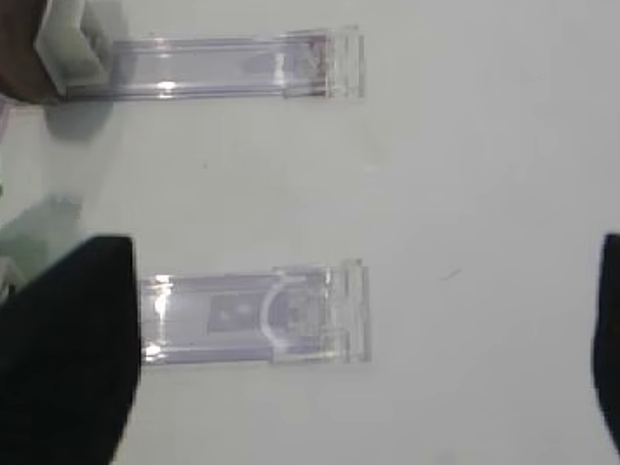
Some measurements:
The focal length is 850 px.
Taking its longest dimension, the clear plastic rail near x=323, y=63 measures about 12 centimetres.
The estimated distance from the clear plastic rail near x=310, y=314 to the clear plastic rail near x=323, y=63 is 13 centimetres.
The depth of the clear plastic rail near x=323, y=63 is 41 centimetres.
